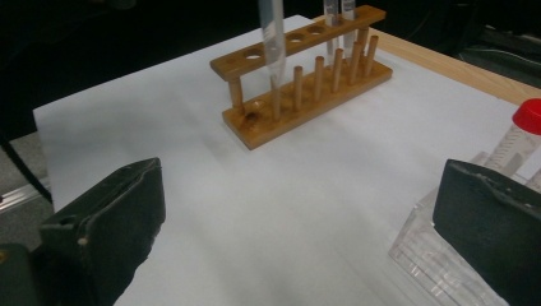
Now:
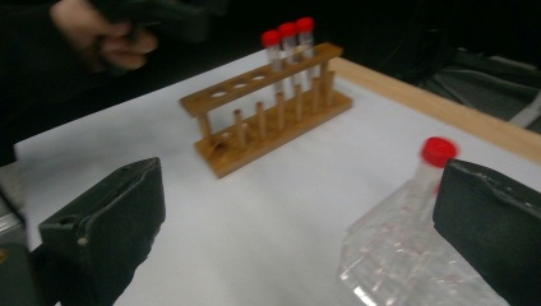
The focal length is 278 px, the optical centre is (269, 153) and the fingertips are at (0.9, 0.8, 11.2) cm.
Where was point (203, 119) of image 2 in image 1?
[235, 84]
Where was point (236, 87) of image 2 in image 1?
[273, 49]
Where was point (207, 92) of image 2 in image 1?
[242, 53]
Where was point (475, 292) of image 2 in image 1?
out of view
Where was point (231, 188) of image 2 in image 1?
[263, 161]
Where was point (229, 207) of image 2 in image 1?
[262, 181]
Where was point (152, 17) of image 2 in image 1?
out of view
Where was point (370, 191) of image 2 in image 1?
[418, 169]
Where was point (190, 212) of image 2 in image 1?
[221, 185]
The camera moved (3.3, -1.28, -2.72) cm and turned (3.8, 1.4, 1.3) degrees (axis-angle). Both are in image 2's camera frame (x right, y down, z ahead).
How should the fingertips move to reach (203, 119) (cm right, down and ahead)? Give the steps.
Match in image 1: (235, 84)
Lens distortion: small
Without the rotation = (235, 84) rotated by (-3.8, -1.4, -1.3) degrees = (227, 104)
Disparity in x = 227 - 203 = 24 px
Pixels from centre = 227 - 269 = -42 px
Depth = (focal length · move right - pixels from centre · move ahead) / disparity = (278 · 3.3 - (-42) · (-2.72)) / 24 = (917.4 - 114.24) / 24 = 803.16 / 24 = 33.5 cm
Right of the camera = (x - centre x) · depth / focal length = (203 - 269) · 33.5 / 278 = -8.0 cm
Down from the camera = (y - centre y) · depth / focal length = (119 - 153) · 33.5 / 278 = -4.1 cm
From the fingertips = (right, down, depth) - fingertips = (-8.0, -4.1, 33.5) - (0.9, 0.8, 11.2) = (-8.9, -4.9, 22.3) cm
If I closed now, would that point be between the fingertips? no
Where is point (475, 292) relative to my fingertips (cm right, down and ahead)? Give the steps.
Match in image 1: out of view, so can't triangulate
Estimated depth ≈ 16.6 cm
Right of the camera = (x - centre x) · depth / focal length = (475 - 269) · 16.6 / 278 = 12.3 cm
Down from the camera = (y - centre y) · depth / focal length = (292 - 153) · 16.6 / 278 = 8.3 cm
From the fingertips = (right, down, depth) - fingertips = (12.3, 8.3, 16.6) - (0.9, 0.8, 11.2) = (11.4, 7.5, 5.4) cm
If I closed now, would that point be between the fingertips? no
